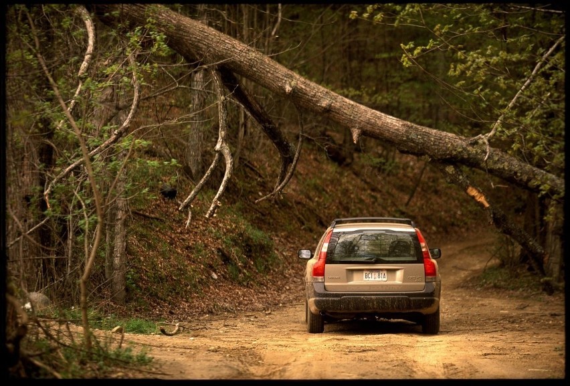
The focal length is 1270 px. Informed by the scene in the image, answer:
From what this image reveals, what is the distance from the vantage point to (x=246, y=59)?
79.4 ft

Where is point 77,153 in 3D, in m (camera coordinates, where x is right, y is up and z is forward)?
(-3.16, 0.60, 19.37)

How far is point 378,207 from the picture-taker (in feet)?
189

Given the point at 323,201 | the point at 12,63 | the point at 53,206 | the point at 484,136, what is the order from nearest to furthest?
the point at 12,63 → the point at 53,206 → the point at 484,136 → the point at 323,201

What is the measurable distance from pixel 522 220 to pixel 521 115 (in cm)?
597

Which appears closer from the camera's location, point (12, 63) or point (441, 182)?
point (12, 63)

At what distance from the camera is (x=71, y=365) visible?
12.6m

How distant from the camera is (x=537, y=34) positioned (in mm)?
27922

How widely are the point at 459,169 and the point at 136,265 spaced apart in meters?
7.30

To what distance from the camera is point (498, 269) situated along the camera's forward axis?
3753 centimetres

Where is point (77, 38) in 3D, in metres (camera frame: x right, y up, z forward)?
(-3.50, 2.61, 21.39)

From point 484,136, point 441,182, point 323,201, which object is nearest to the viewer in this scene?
point 484,136

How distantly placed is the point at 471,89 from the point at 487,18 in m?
16.6

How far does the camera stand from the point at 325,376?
1376 centimetres

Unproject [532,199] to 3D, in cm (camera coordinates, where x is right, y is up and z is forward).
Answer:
(696, -19, 3569)

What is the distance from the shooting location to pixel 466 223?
61.2 metres

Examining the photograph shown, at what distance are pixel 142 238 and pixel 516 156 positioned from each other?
9424 millimetres

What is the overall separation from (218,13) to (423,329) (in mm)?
22088

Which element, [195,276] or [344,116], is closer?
[344,116]

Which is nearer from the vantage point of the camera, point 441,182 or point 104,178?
point 104,178

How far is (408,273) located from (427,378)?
636cm

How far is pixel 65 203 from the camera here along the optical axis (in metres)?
20.3

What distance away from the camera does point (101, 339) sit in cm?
1644
